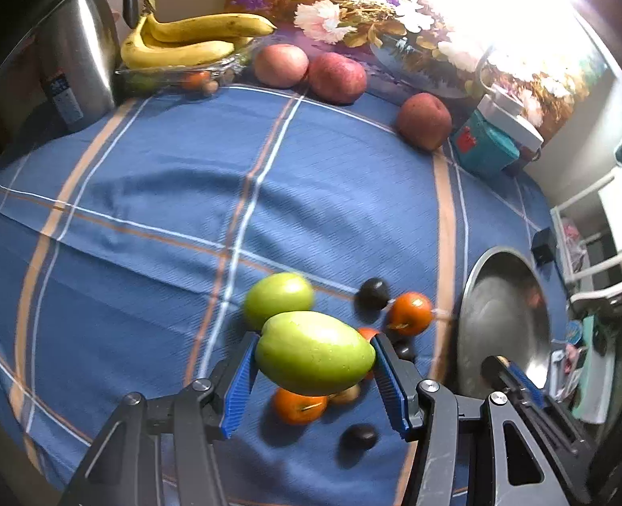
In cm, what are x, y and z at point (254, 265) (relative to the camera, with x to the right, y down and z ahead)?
(-4.5, 1.0, 19.5)

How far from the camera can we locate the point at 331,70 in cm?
24.7

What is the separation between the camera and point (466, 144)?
298 mm

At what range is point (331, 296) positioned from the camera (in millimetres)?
201

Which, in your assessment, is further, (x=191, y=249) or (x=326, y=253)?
(x=326, y=253)

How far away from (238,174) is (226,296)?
111mm

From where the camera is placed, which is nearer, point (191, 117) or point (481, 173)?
point (191, 117)

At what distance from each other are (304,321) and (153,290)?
0.480 feet

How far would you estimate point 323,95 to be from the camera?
0.909ft

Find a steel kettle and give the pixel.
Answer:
[74,58]

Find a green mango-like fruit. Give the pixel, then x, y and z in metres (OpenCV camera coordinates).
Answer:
[315,359], at (0.001, 0.039, 0.085)

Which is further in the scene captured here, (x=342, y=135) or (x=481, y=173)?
(x=481, y=173)

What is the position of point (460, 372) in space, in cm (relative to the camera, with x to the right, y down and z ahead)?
(13.3, 10.3, 17.1)

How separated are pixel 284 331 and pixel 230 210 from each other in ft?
0.481

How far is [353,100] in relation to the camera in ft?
0.929

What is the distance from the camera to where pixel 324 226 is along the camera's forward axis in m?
0.218

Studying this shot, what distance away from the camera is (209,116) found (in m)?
0.239

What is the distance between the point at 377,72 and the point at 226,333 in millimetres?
390

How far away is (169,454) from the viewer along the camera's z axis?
0.398 ft
